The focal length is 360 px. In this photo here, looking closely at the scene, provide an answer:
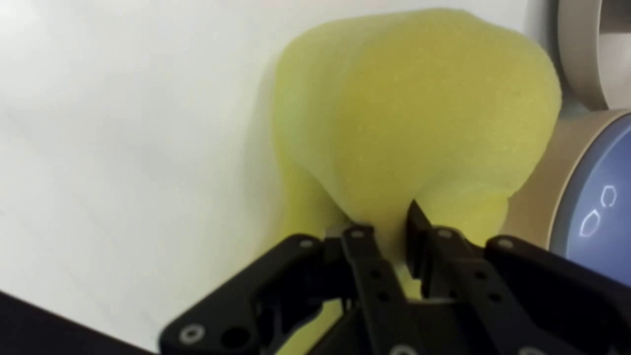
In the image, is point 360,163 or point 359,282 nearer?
point 359,282

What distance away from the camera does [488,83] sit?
12.9cm

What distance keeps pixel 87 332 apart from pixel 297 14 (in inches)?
7.81

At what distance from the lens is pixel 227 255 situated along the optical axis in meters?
0.210

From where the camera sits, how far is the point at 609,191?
296 mm

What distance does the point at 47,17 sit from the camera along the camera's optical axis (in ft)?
0.479

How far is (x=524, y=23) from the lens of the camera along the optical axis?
10.89 inches

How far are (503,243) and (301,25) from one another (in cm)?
14.7

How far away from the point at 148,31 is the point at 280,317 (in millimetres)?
138

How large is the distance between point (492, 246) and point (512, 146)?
1.70 inches

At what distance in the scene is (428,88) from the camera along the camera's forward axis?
4.88 inches

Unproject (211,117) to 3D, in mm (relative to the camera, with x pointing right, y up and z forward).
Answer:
(-54, 31, 186)

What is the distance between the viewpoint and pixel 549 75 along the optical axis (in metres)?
0.135

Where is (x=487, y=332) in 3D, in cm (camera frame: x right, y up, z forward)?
(3.6, -3.3, 7.7)

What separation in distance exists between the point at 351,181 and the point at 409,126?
0.091 feet

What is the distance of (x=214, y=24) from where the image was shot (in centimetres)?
17.6

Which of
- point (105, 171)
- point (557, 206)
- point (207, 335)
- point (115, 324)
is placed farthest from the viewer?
point (557, 206)

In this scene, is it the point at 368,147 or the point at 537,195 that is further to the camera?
the point at 537,195

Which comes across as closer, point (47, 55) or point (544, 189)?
point (47, 55)

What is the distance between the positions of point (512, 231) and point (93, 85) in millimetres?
272

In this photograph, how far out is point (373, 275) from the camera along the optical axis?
97mm

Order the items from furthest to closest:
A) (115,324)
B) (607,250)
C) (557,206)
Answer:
(607,250), (557,206), (115,324)

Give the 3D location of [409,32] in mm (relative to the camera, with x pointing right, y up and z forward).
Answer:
(31, 48, 119)
